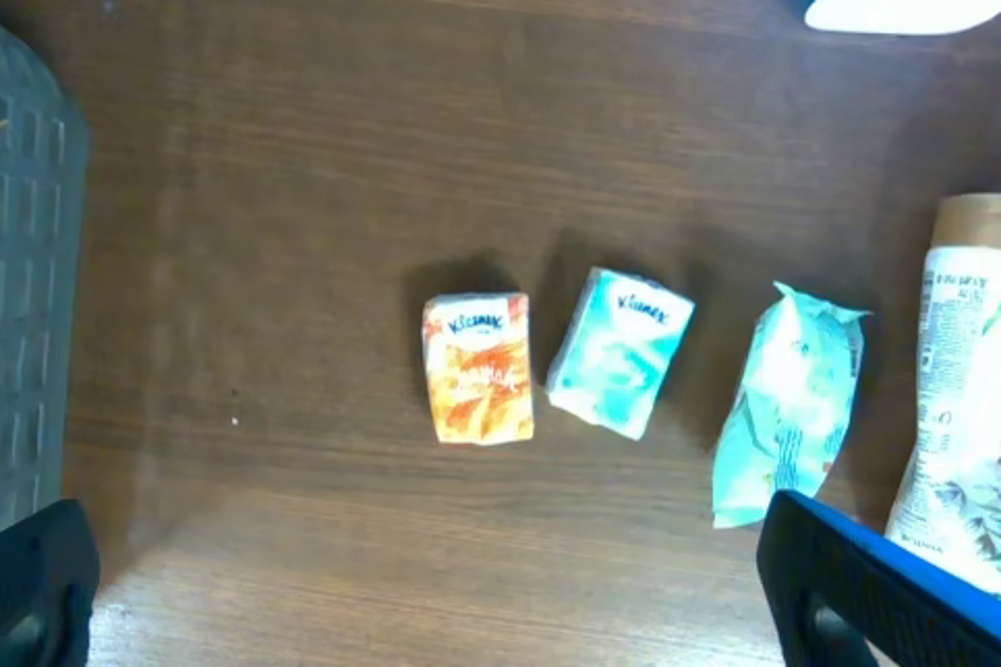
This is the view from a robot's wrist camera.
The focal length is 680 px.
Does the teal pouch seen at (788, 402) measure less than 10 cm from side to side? yes
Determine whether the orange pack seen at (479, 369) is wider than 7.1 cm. no
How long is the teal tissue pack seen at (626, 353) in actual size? 7.8 cm
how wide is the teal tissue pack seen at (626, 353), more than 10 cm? no
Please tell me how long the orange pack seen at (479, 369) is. 7.8 cm
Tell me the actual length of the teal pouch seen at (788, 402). 11.6 cm
